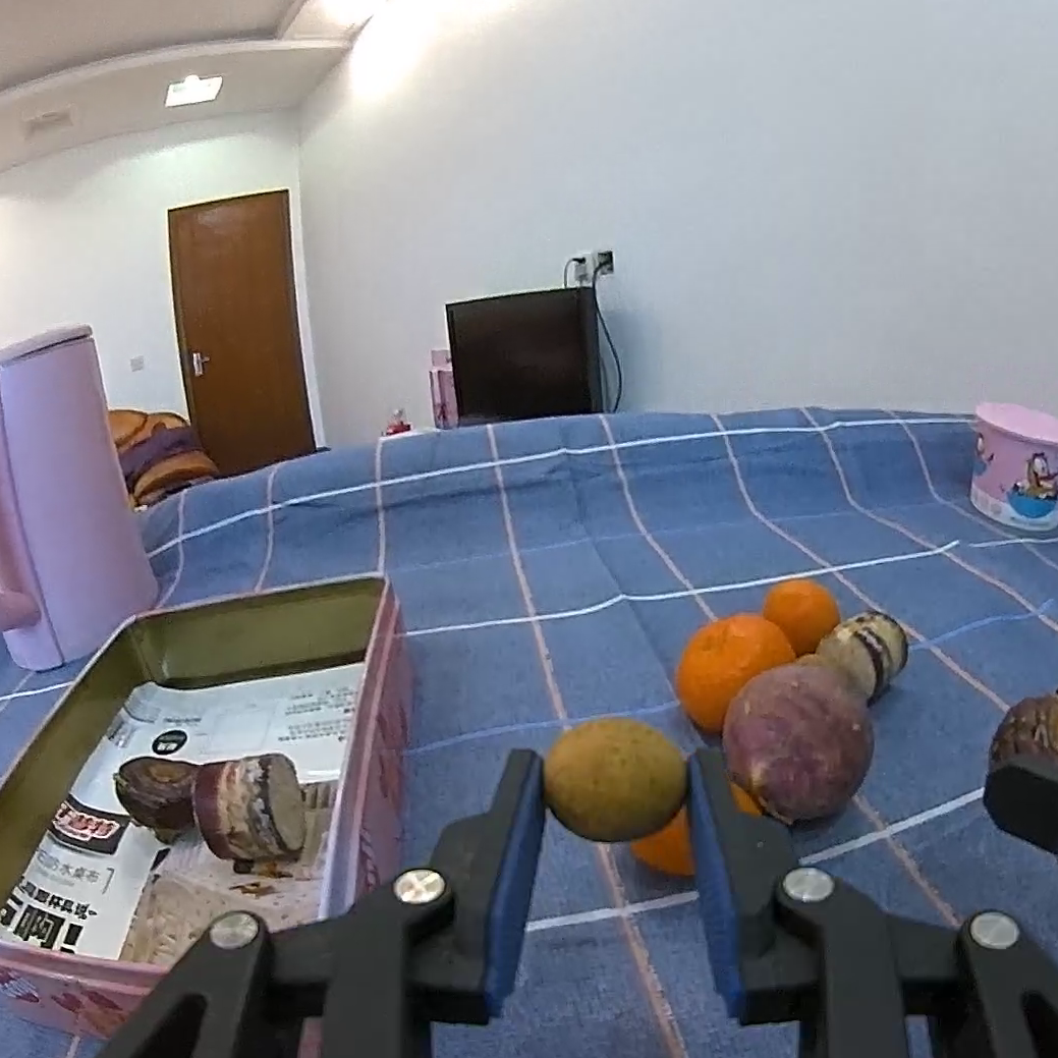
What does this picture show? A gripper holds a small roundish fruit or vegetable above a table with a blue checked cloth, with more produce and an open tin nearby, in a room with a door and a dark screen.
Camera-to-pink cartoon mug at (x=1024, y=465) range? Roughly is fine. 40 centimeters
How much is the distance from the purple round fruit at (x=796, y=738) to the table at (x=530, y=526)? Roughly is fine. 29 centimeters
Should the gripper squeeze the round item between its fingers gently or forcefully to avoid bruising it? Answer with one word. Gently
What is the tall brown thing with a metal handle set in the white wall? A door
